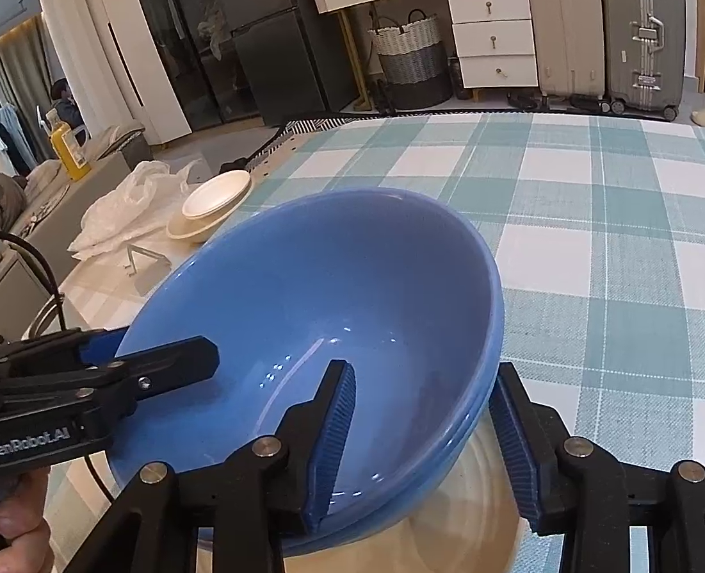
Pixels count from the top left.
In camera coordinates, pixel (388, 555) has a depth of 178 mm.
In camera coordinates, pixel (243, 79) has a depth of 2497 mm.
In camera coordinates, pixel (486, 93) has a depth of 1896 mm.
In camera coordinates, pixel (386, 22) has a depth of 1910 mm.
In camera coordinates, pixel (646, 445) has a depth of 180 mm.
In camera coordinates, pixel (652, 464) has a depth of 170 mm.
